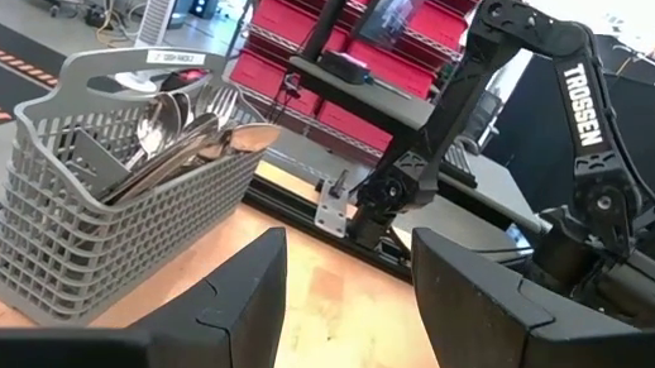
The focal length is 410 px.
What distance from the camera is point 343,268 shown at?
592 millimetres

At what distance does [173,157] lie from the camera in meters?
0.320

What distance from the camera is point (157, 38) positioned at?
9.411 ft

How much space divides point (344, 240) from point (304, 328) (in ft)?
0.644

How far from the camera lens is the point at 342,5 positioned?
1080 mm

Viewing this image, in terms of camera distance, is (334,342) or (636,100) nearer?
(334,342)

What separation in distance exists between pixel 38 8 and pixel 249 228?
389.3 centimetres

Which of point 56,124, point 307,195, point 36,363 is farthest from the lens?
point 307,195

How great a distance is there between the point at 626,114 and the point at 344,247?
3340mm

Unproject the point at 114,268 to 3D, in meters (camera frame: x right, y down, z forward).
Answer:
(-0.169, 0.067, 0.319)

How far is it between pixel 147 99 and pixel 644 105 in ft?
11.794

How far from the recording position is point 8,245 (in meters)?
0.291

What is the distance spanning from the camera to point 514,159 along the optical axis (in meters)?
3.923

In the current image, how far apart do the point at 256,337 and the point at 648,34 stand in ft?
16.476

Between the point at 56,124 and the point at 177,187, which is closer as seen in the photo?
the point at 56,124

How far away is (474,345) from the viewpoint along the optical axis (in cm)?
7.4

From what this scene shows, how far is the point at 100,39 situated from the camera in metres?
3.343

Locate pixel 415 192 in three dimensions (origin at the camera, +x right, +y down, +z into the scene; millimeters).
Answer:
(121, 12, 571)

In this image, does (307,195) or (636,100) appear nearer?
(307,195)

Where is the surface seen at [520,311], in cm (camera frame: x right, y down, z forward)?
(2.9, 2.0, 6.4)

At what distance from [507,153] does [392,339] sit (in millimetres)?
3959

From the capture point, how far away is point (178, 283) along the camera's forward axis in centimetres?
41.9

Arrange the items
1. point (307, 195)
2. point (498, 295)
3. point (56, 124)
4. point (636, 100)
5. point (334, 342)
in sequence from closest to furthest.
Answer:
point (498, 295) < point (56, 124) < point (334, 342) < point (307, 195) < point (636, 100)
